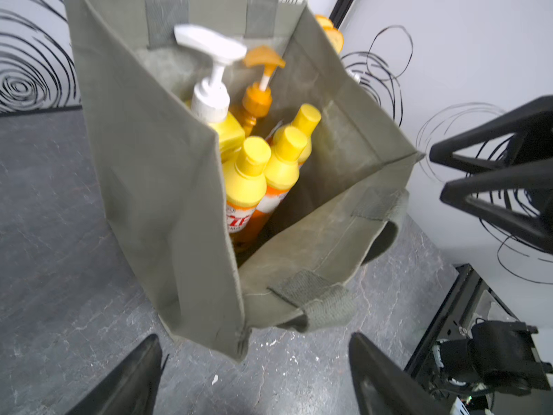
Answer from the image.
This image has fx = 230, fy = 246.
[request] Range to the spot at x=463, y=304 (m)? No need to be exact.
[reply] Around 0.59 meters
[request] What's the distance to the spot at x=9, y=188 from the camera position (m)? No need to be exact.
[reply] Around 0.31 meters
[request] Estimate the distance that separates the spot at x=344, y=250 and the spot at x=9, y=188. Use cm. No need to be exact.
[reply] Around 47 centimeters
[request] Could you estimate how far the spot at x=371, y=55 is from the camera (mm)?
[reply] Around 696 millimeters
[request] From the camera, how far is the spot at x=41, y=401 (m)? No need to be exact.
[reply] Around 0.23 meters
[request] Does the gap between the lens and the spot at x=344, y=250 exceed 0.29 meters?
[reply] No
